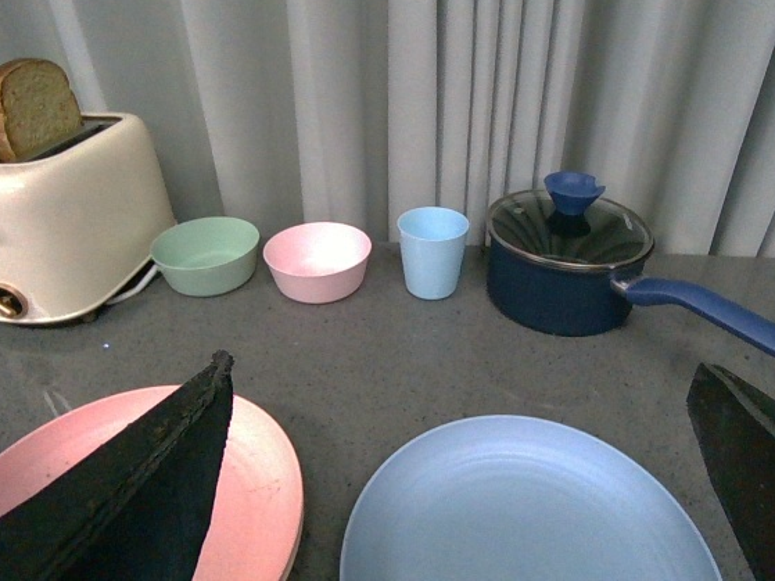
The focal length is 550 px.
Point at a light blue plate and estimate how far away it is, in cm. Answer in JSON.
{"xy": [521, 505], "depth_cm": 37.9}
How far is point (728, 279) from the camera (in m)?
0.64
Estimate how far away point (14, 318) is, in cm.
52.2
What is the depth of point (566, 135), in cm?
63.6
